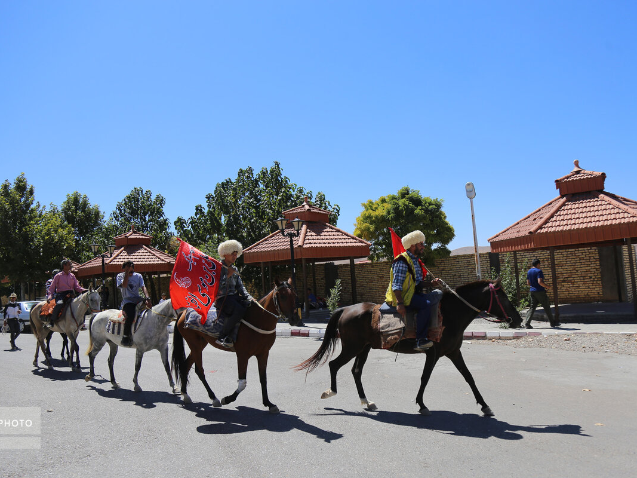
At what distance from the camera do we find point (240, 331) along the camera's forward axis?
654 centimetres

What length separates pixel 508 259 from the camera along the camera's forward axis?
72.6 feet

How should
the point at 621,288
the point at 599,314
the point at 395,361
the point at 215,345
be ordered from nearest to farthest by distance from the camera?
the point at 215,345
the point at 395,361
the point at 599,314
the point at 621,288

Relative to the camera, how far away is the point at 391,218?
31588mm

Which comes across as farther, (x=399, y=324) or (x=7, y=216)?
(x=7, y=216)

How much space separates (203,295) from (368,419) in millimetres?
2754

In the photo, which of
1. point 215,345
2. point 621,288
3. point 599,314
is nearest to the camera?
point 215,345

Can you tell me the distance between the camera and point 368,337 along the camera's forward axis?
670 centimetres

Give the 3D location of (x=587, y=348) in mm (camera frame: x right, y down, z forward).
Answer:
(6044, 2468, 10919)

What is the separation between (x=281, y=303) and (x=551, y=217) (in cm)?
1312

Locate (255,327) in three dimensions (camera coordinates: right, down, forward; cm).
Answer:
(-86, 120, 649)

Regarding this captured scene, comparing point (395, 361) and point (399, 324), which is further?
point (395, 361)

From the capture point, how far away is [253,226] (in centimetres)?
3223

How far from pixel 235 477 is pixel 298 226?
14.5 meters

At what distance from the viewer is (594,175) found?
1681 cm

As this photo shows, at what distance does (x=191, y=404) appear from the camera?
697cm

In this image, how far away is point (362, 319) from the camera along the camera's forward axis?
22.2ft

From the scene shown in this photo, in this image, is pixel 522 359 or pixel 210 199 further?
pixel 210 199

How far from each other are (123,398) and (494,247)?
14.6 metres

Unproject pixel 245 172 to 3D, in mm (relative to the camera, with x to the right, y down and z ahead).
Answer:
(-5254, -4747, 34208)

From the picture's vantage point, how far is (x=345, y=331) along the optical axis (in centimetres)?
685

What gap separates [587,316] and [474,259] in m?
7.49

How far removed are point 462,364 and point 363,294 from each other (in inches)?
793
